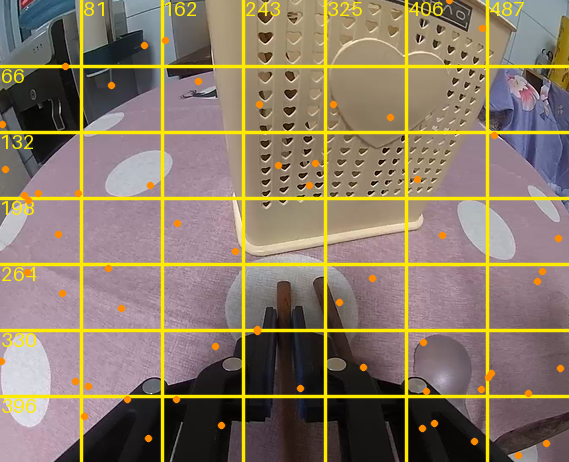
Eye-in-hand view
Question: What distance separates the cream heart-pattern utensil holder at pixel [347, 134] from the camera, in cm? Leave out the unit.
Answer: 10

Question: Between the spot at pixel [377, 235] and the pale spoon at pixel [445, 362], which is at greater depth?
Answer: spot at pixel [377, 235]

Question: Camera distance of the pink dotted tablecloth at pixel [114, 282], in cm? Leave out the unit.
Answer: 14

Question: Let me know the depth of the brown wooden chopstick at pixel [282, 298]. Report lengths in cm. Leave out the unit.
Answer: 13

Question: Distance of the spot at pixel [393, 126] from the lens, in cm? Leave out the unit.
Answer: 10

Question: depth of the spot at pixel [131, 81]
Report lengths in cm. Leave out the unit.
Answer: 61

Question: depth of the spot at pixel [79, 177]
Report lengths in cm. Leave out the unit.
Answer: 21

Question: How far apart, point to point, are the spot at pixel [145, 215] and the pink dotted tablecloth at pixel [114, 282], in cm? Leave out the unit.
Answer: 6

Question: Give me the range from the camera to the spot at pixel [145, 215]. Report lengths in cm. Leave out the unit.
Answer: 18

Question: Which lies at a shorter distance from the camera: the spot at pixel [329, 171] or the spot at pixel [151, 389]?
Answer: spot at pixel [151, 389]

